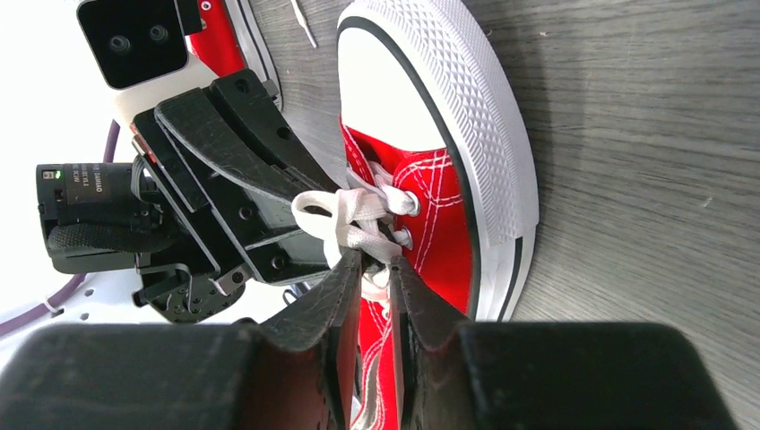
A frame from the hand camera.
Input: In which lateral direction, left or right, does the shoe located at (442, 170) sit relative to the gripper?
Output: Right.
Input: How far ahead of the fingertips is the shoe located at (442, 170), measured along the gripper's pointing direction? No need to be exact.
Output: 1 centimeter.
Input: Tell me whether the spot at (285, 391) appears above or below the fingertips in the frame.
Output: The spot at (285, 391) appears below the fingertips in the frame.
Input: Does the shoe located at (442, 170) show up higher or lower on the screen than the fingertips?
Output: The shoe located at (442, 170) is higher in the picture.
